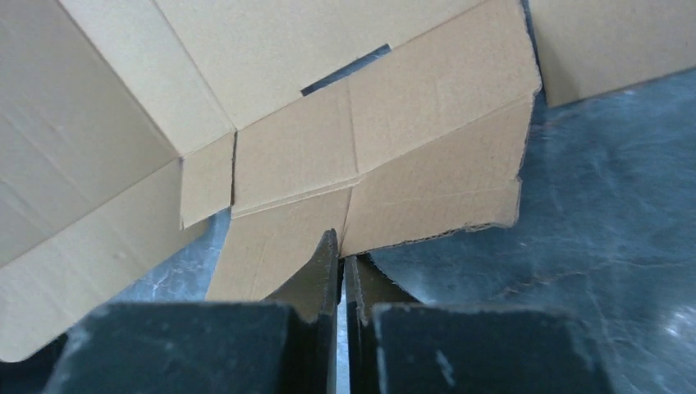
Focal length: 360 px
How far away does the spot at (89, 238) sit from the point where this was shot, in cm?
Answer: I'd say 26.2 centimetres.
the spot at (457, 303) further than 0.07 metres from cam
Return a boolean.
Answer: True
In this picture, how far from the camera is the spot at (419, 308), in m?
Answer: It's roughly 0.034 metres from the lens.
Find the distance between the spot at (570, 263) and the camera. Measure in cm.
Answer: Depth: 12.4 centimetres.
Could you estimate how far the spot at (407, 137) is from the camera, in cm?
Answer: Somewhere near 15.6 centimetres.
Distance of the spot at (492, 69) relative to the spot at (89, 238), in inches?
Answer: Close to 11.4 inches.
